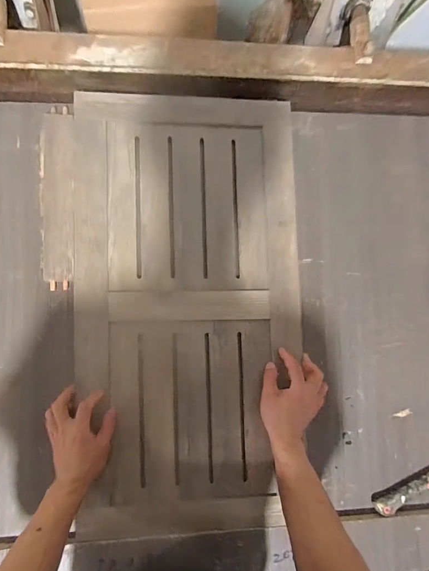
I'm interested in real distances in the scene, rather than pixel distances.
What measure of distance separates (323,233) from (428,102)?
0.338 m

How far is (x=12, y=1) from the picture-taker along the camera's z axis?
0.639 m

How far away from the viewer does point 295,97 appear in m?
0.703

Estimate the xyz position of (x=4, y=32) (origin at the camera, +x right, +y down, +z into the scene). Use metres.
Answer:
(-0.375, -0.439, 0.590)

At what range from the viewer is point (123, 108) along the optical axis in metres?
0.601

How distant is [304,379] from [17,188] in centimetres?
58.8

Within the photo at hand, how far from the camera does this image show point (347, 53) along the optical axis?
71.0 cm

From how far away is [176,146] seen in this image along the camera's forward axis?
2.003 ft

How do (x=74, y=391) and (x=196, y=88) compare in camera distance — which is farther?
(x=196, y=88)

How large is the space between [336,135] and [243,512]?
2.469ft

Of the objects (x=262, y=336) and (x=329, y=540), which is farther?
(x=262, y=336)

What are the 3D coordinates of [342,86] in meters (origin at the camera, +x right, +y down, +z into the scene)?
(0.230, -0.359, 0.681)

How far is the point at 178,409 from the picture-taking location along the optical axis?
0.513 m

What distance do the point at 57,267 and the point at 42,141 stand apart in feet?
0.752

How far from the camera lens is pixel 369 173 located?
711mm

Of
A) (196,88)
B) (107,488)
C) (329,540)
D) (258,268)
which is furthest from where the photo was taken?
(196,88)

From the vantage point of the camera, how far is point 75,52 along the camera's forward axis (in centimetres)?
60.7

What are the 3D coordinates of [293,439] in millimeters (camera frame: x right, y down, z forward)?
(118, 237, 468)

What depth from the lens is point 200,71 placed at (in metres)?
0.670

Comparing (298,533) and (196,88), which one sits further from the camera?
(196,88)

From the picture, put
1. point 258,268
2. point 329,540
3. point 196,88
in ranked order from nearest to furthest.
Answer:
point 329,540 → point 258,268 → point 196,88

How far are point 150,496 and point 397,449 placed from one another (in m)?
0.453

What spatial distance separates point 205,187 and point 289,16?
762mm
